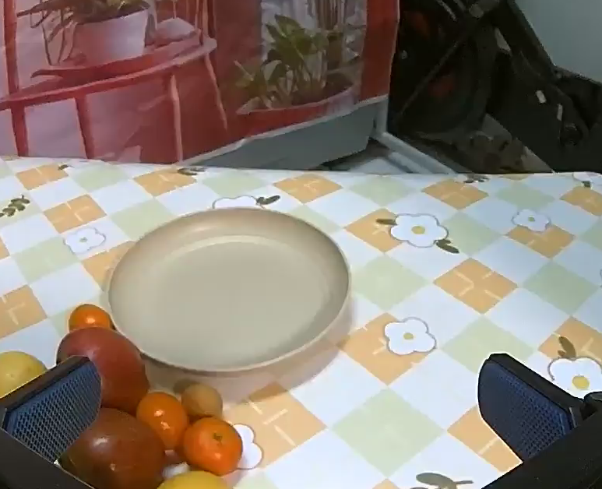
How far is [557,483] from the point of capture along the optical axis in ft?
0.209

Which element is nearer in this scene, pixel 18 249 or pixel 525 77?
pixel 18 249

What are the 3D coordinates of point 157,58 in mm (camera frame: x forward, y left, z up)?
(1064, 277, 360)

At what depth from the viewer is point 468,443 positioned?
14.40 inches

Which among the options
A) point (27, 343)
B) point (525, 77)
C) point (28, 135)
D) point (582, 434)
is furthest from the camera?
point (525, 77)

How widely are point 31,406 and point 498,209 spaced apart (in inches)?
21.95

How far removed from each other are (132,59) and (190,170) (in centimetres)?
50.0

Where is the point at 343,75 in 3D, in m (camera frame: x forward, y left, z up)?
(1.371, -0.105, 0.408)

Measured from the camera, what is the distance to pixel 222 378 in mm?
415

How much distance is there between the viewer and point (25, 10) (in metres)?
0.853

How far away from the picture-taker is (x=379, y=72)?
4.712 feet

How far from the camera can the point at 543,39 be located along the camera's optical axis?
1.429 m

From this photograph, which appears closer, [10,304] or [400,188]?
[10,304]

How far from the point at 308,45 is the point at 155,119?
0.395 meters

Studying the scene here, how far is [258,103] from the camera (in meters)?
1.269

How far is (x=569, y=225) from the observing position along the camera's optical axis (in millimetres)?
562

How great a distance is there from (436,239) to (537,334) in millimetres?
145

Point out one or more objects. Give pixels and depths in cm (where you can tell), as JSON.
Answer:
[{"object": "checked tabletop", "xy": [472, 279], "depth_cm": 49.8}, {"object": "empty plate", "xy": [230, 283], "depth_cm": 49.4}, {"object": "red apple", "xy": [107, 364]}]
